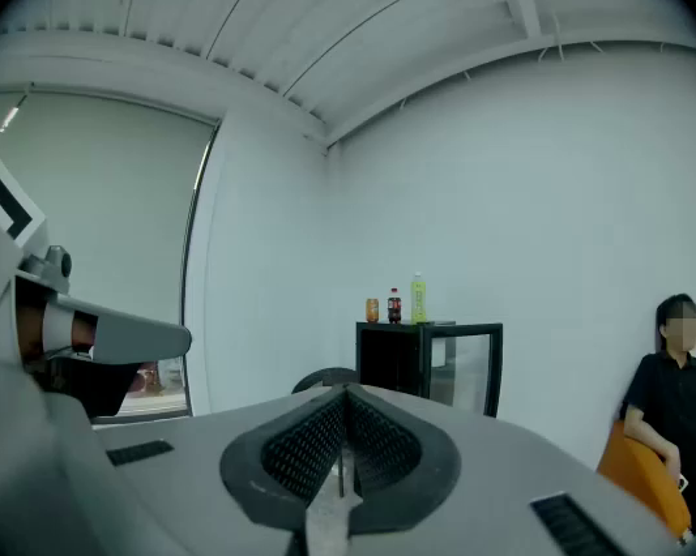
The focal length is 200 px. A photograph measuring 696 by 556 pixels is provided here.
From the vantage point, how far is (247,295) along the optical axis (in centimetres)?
119.5

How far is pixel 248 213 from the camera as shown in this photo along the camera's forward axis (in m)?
1.245

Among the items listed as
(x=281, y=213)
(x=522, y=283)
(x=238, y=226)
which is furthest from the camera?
(x=281, y=213)

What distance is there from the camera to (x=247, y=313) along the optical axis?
1.182m

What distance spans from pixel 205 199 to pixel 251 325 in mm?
873

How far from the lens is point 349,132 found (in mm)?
1615

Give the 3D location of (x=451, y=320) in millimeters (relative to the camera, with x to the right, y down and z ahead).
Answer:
(574, 232, 1008)

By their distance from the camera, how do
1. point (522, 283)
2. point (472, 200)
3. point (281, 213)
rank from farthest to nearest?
point (281, 213)
point (472, 200)
point (522, 283)

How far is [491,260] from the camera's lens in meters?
0.895

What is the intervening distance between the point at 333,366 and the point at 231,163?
1.749 metres

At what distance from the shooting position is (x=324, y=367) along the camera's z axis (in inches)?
60.56

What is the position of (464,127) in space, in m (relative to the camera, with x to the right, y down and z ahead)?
(0.751, -0.986, 1.001)

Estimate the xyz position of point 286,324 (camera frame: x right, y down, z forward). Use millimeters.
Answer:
(-444, 334, 1361)

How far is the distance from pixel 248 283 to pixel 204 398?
0.784 meters

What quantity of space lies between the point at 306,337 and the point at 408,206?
1.201 metres

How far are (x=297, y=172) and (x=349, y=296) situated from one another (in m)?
1.136

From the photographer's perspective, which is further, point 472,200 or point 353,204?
point 353,204

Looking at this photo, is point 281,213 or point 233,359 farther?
point 281,213

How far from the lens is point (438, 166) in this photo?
112.4cm

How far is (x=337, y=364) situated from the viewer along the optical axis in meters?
1.542

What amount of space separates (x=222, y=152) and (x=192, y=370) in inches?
56.56

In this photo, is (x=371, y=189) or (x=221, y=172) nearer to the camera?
(x=221, y=172)

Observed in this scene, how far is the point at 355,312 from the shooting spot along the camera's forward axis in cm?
146.9
